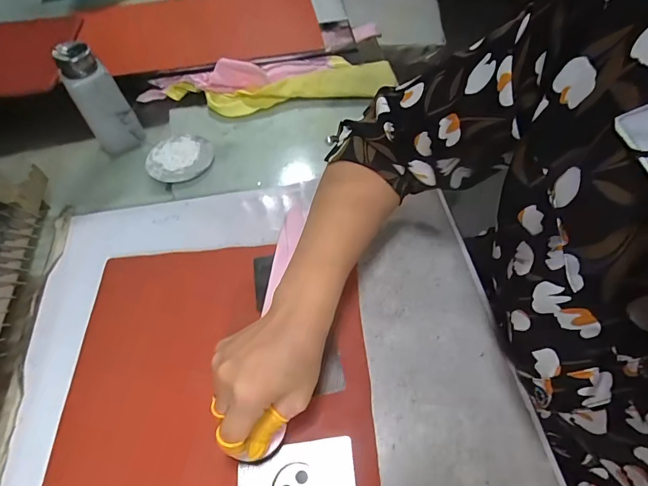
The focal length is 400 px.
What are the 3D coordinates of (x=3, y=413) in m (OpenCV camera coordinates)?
(-0.284, 0.151, 0.360)

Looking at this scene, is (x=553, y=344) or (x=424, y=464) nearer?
(x=553, y=344)

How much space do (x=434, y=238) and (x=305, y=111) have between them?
11.00 inches

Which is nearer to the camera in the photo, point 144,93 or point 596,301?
point 596,301

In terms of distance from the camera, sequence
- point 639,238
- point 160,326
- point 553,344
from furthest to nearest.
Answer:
point 160,326 → point 553,344 → point 639,238

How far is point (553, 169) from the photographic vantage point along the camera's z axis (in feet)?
0.751

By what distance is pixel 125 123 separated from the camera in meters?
0.514

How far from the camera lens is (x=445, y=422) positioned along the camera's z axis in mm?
329

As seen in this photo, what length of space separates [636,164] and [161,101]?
60.2 cm

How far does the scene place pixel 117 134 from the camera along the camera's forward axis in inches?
20.53

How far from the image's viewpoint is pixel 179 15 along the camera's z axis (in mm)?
745

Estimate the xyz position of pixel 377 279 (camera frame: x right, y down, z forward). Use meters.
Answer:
(0.055, 0.037, 0.412)

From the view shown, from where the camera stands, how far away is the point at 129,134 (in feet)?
1.731

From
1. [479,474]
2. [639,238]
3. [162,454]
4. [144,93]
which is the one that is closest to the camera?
[639,238]

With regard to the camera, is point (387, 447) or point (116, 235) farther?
point (116, 235)

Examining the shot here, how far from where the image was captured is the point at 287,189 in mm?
487

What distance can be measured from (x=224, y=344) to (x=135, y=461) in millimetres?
139

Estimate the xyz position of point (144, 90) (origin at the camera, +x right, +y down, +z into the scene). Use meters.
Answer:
(-0.277, -0.236, 0.630)

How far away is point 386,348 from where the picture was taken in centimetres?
36.7

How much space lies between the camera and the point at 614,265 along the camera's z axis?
0.198 meters

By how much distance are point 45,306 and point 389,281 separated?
13.79 inches

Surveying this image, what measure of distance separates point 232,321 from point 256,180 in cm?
19.4

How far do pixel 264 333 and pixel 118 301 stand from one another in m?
0.196
